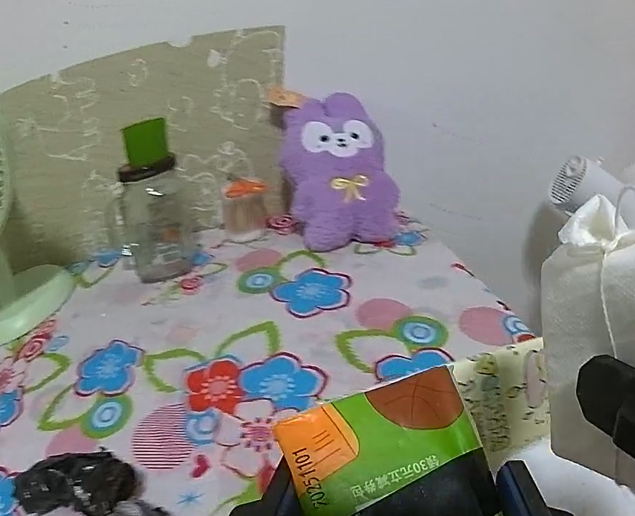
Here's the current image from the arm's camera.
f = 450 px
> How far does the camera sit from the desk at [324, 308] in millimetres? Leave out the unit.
434
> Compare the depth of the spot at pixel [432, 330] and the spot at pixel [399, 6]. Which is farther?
spot at pixel [399, 6]
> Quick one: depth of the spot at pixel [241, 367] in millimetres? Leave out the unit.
365
